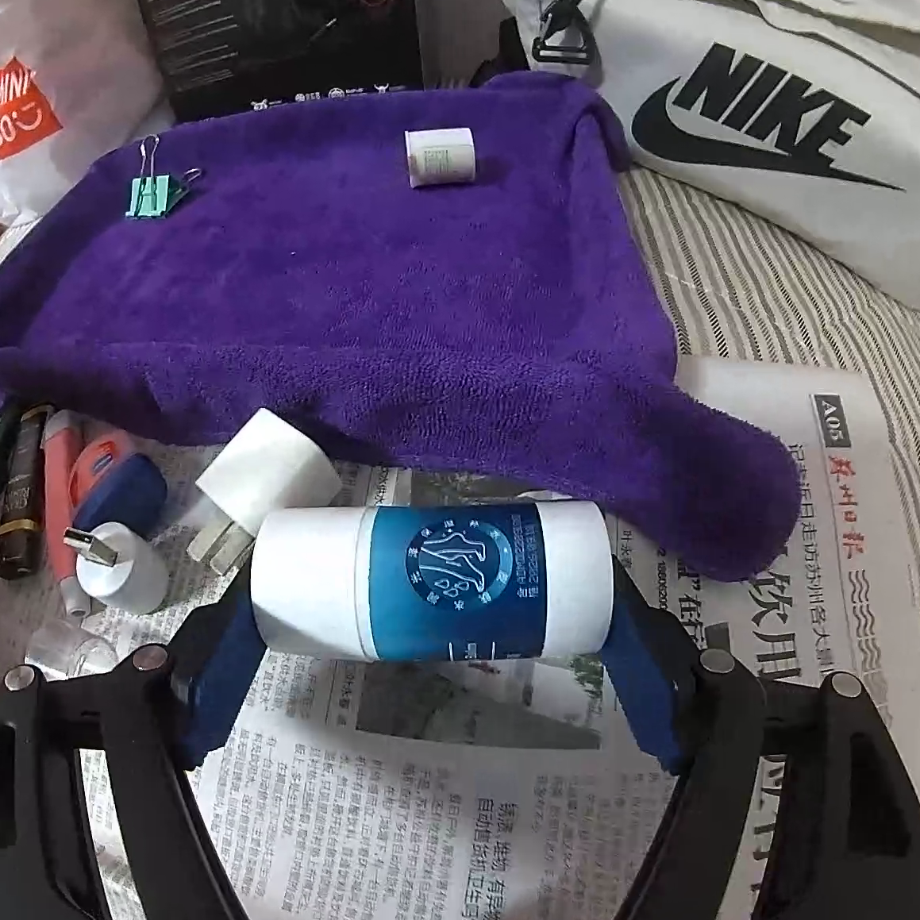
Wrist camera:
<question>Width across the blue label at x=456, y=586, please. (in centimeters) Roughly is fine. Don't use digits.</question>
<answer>three centimetres</answer>
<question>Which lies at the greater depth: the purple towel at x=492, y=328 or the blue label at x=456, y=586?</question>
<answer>the purple towel</answer>
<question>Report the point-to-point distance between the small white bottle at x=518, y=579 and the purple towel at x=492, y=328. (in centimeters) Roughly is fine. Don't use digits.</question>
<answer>ten centimetres</answer>
